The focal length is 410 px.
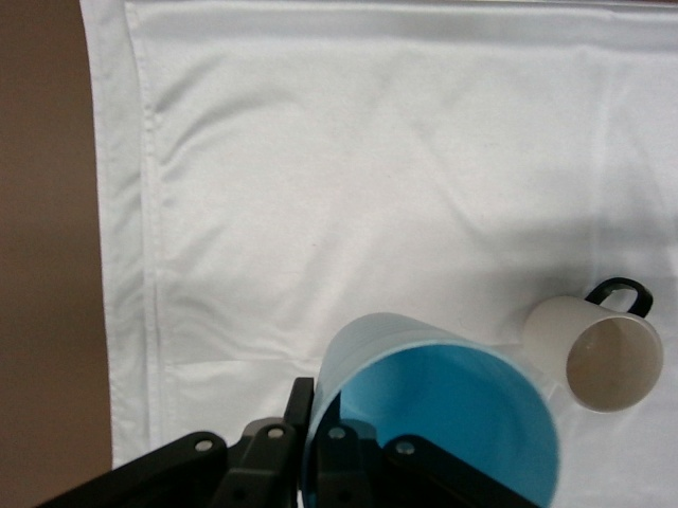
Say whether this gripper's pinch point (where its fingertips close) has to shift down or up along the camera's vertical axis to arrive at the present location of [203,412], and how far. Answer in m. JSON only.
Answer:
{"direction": "down", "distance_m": 0.102}

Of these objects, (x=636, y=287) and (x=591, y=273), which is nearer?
(x=636, y=287)

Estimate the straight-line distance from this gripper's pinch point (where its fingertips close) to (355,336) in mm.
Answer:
37

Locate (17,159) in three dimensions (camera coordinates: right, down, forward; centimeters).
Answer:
(-31.4, -9.6, 39.4)

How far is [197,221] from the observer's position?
40.9cm

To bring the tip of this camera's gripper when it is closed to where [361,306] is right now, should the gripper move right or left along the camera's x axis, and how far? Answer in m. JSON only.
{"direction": "right", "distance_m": 0.031}

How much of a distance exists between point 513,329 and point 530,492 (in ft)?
1.101

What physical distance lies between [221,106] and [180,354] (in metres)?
0.254

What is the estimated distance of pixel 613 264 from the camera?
438 mm

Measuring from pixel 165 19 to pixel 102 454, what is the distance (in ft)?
1.476

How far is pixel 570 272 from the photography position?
437 mm

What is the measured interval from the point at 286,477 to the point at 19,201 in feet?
1.439

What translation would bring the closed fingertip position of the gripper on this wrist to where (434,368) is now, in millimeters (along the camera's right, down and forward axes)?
(55, -9, 35)

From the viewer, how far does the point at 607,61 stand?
405 millimetres

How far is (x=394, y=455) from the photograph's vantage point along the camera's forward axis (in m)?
0.107

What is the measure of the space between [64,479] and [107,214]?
0.296 m

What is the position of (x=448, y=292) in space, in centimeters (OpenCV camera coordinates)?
(11.2, 3.6, 43.3)

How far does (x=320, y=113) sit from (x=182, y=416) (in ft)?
1.137

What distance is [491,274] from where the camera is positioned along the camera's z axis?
0.433 meters

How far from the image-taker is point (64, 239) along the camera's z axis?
0.407 metres

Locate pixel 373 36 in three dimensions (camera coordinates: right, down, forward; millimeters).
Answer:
(30, -213, 391)

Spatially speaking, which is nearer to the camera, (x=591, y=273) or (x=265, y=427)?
(x=265, y=427)

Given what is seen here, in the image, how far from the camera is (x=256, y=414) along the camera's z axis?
0.441 m

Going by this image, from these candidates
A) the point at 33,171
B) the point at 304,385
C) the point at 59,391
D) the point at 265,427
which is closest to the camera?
the point at 265,427

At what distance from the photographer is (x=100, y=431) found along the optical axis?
1.434ft

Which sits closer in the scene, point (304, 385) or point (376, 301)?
point (304, 385)

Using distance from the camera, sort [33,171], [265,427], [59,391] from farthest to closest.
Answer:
[59,391] > [33,171] > [265,427]
